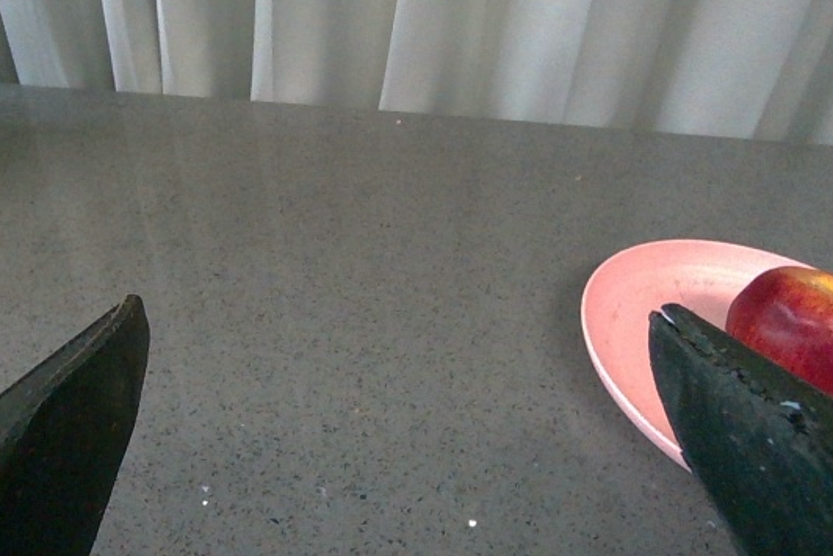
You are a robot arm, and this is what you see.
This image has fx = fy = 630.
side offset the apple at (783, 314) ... 25.0 centimetres to the right
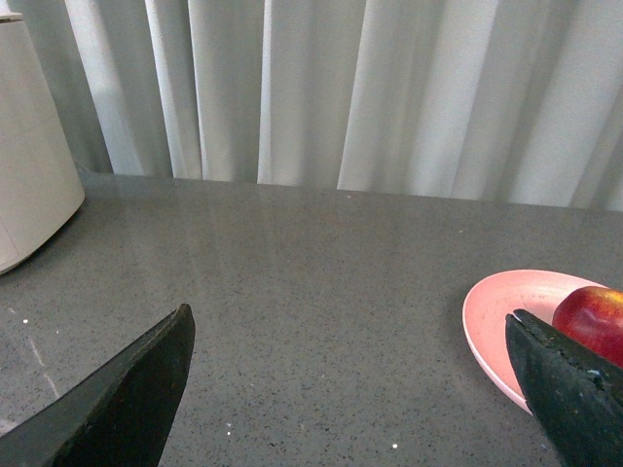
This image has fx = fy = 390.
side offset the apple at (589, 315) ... 24.9 centimetres to the right
